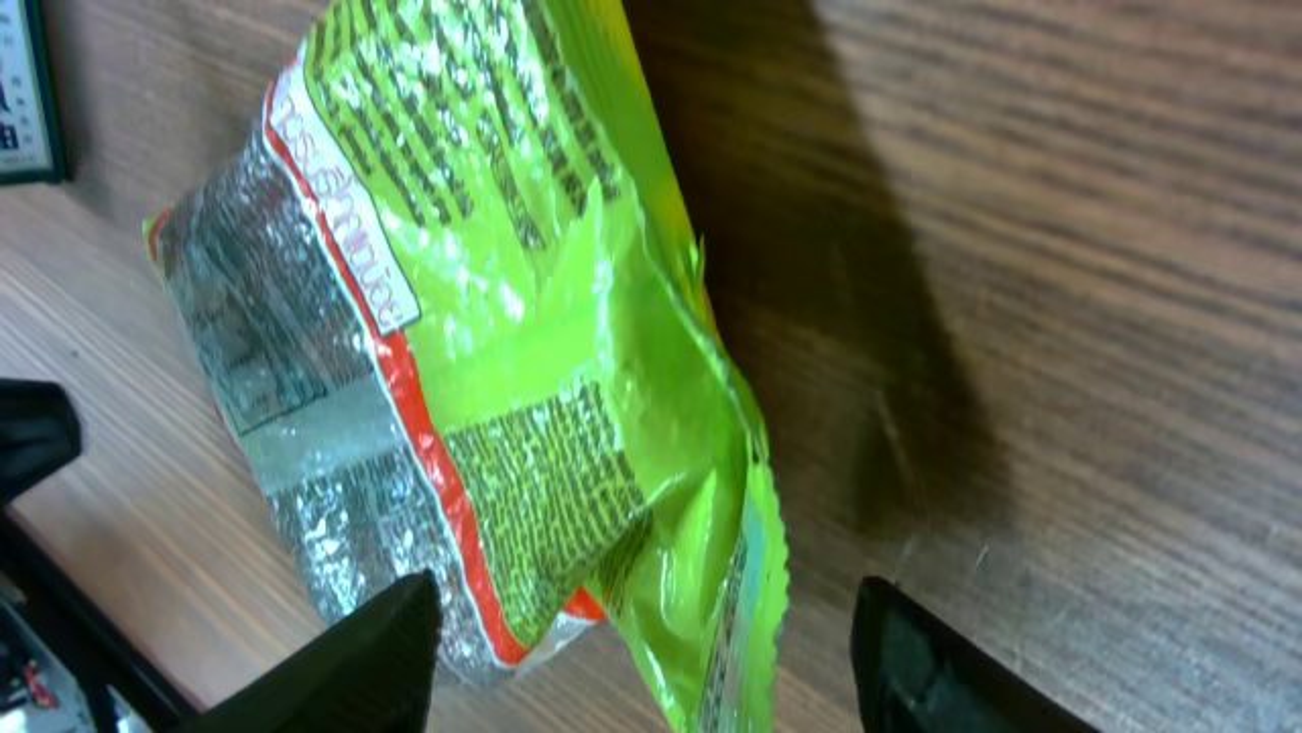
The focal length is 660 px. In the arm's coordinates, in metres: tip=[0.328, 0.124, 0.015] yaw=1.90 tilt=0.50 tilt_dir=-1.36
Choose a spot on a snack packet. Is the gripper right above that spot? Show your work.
Snack packet: at (432, 265)
Spot straight below the gripper: (649, 599)
Offset right in the picture ~ -0.037 m
Offset up in the picture ~ 0.045 m
Picture right, in the arm's axes = (cos(yaw), sin(yaw)) = (cos(1.90), sin(1.90)) = (-0.323, 0.946)
Picture up, in the arm's axes = (-sin(yaw), cos(yaw)) = (-0.946, -0.323)
Move = offset right * picture right + offset up * picture up = -0.037 * (-0.323, 0.946) + 0.045 * (-0.946, -0.323) = (-0.031, -0.050) m
Goal = tip + move = (0.328, 0.124) + (-0.031, -0.050) = (0.297, 0.074) m
Distance to move = sqrt((-0.031)**2 + (-0.050)**2) = 0.059 m
Lined up (within 0.02 m)? 0.059 >= 0.02, so no
